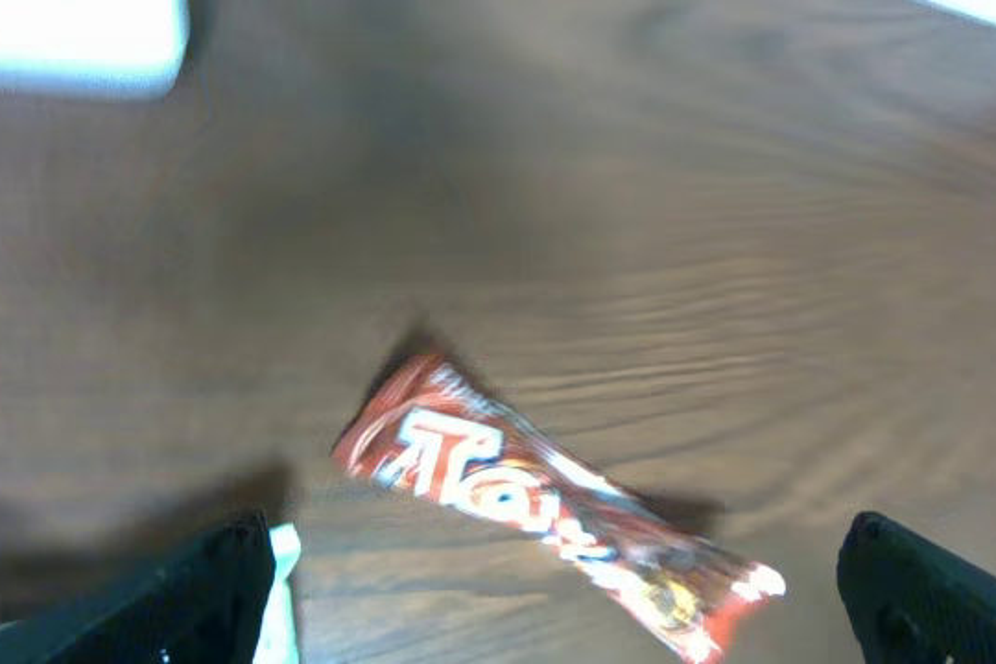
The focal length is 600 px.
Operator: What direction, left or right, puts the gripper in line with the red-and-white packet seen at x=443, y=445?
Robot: Left.
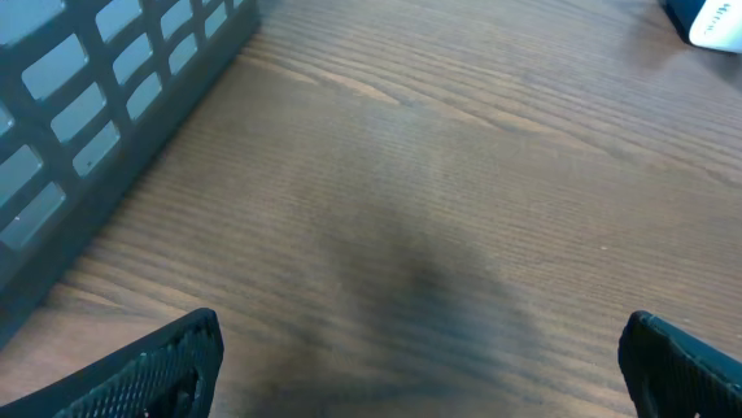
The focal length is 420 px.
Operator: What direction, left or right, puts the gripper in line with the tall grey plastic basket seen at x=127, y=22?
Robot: Left.
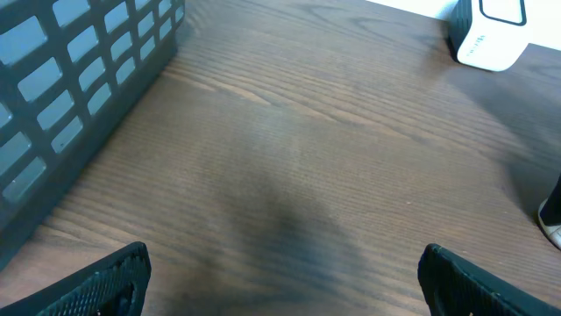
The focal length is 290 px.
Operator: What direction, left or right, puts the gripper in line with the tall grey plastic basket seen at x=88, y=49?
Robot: Left.
